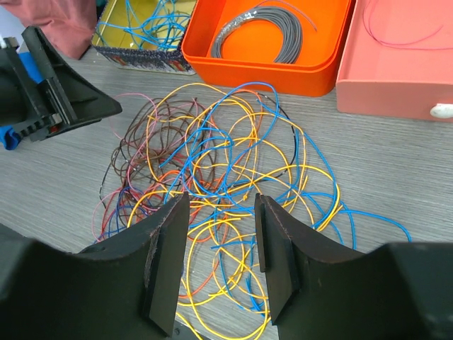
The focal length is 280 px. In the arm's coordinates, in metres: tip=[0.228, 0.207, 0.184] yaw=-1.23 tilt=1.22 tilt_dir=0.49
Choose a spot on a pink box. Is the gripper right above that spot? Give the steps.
Pink box: at (392, 69)
Going straight down, the gripper lands at: (284, 232)
Gap right in the picture ≈ 0.129 m
Gap up in the picture ≈ 0.167 m
Picture right, in the arm's axes = (cos(yaw), sin(yaw)) = (cos(-1.23), sin(-1.23)) = (0.334, -0.942)
Picture up, in the arm's axes = (-sin(yaw), cos(yaw)) = (0.942, 0.334)
Move = gap right × picture right + gap up × picture up = 0.129 × (0.334, -0.942) + 0.167 × (0.942, 0.334) = (0.200, -0.066) m
New position = tip + move = (0.228, 0.207) + (0.200, -0.066) = (0.428, 0.141) m
Length of the move = √(0.200² + (-0.066)²) = 0.211 m
Lined up (within 0.02 m)? 0.211 ≥ 0.02, so no
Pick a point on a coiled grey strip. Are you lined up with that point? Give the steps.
Coiled grey strip: at (280, 17)
Going straight down, the gripper lands at: (284, 232)
Gap right in the picture ≈ 0.017 m
Gap up in the picture ≈ 0.274 m
Picture right, in the arm's axes = (cos(yaw), sin(yaw)) = (cos(-1.23), sin(-1.23)) = (0.334, -0.942)
Picture up, in the arm's axes = (-sin(yaw), cos(yaw)) = (0.942, 0.334)
Move = gap right × picture right + gap up × picture up = 0.017 × (0.334, -0.942) + 0.274 × (0.942, 0.334) = (0.264, 0.076) m
New position = tip + move = (0.228, 0.207) + (0.264, 0.076) = (0.492, 0.283) m
Length of the move = √(0.264² + 0.076²) = 0.275 m
Lined up (within 0.02 m)? 0.275 ≥ 0.02, so no
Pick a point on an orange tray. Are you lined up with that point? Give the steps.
Orange tray: at (252, 46)
Going straight down, the gripper lands at: (284, 232)
Gap right in the picture ≈ -0.025 m
Gap up in the picture ≈ 0.244 m
Picture right, in the arm's axes = (cos(yaw), sin(yaw)) = (cos(-1.23), sin(-1.23)) = (0.334, -0.942)
Picture up, in the arm's axes = (-sin(yaw), cos(yaw)) = (0.942, 0.334)
Move = gap right × picture right + gap up × picture up = -0.025 × (0.334, -0.942) + 0.244 × (0.942, 0.334) = (0.221, 0.105) m
New position = tip + move = (0.228, 0.207) + (0.221, 0.105) = (0.449, 0.312) m
Length of the move = √(0.221² + 0.105²) = 0.245 m
Lined up (within 0.02 m)? 0.245 ≥ 0.02, so no
